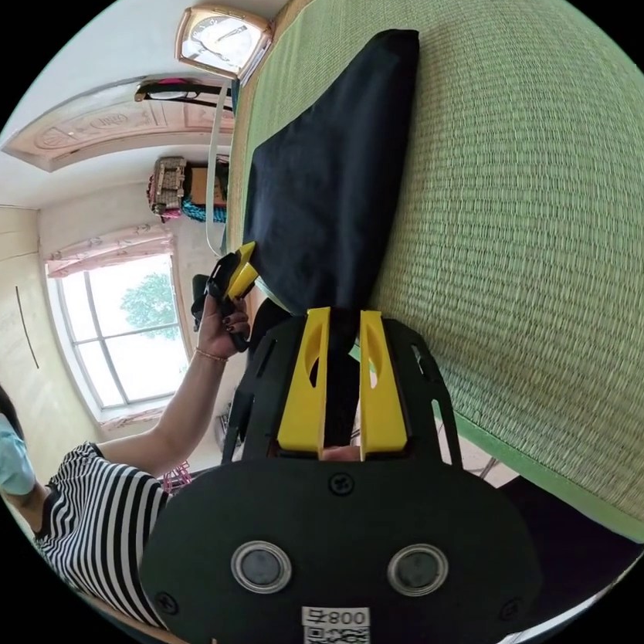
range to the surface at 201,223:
244.2 cm.
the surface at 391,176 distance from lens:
13.8 cm.
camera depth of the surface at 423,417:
6.5 cm.
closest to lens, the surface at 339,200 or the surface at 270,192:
The surface at 339,200.
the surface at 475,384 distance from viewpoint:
11.1 cm.
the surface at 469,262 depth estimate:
10.9 cm.
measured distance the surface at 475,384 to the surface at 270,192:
35.8 cm.
